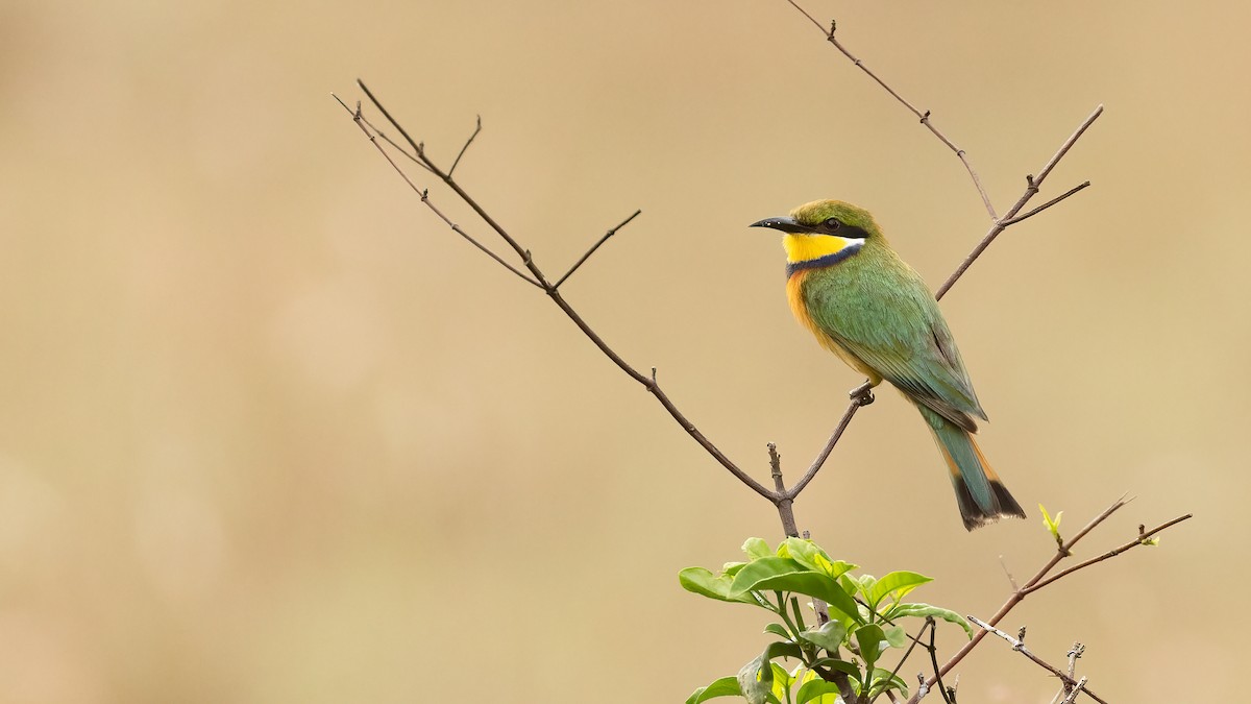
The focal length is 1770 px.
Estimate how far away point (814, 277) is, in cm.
93.0
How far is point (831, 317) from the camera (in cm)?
91.3
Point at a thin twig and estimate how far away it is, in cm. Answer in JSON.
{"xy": [956, 278], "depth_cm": 70.1}
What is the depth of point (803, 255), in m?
0.939
